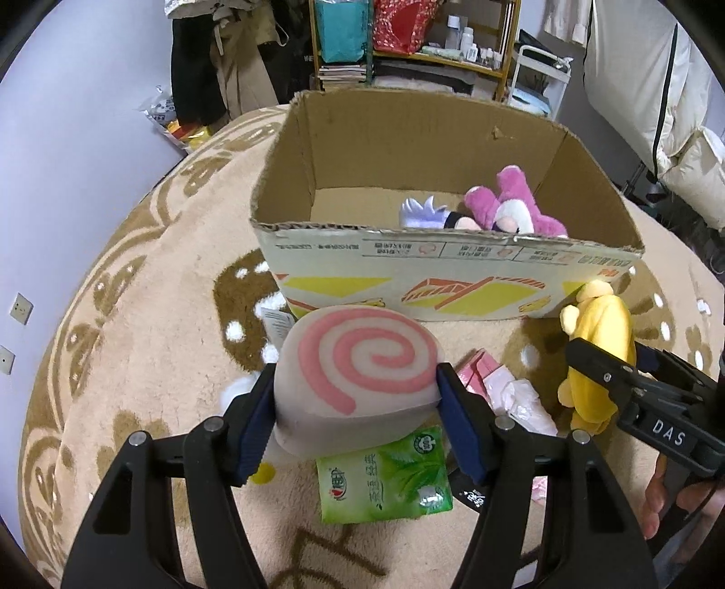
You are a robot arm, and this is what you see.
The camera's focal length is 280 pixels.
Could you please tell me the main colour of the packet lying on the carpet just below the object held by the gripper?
Green
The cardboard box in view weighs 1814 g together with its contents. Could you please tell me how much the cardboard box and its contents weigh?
1814 g
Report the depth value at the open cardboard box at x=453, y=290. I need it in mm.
Approx. 156 millimetres.
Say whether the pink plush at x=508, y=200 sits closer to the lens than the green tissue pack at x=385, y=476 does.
No.
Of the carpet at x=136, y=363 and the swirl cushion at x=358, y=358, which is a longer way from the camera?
The carpet.
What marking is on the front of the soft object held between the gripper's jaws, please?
A pink spiral
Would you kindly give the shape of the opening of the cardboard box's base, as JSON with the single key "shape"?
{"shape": "rectangular"}
